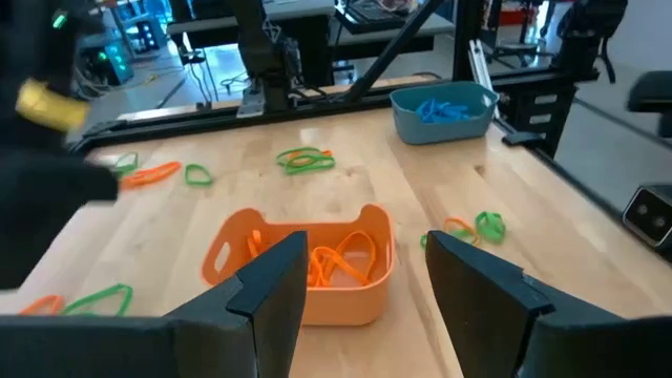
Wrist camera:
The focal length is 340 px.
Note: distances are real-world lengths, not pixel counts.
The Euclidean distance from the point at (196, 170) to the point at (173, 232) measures 5.8 in.
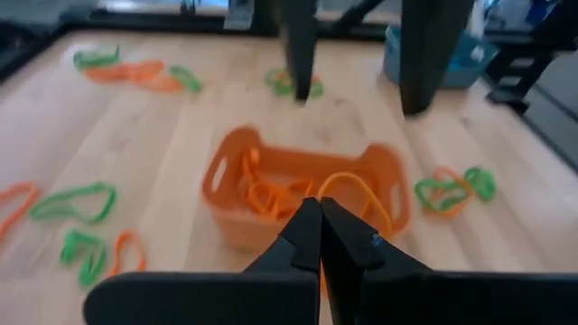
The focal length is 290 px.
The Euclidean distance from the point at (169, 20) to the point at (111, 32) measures 4.1 in.
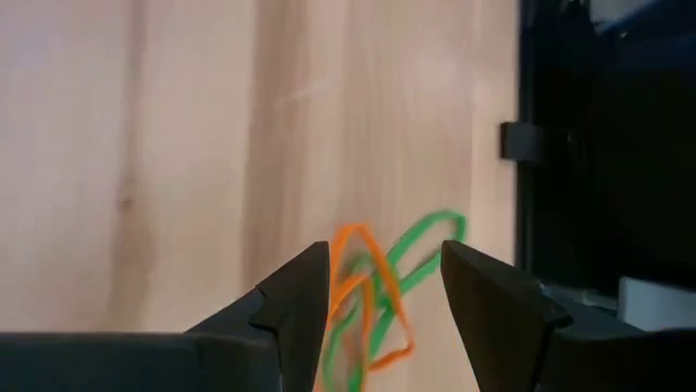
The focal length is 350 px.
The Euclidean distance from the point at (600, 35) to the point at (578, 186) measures 4.3 in.
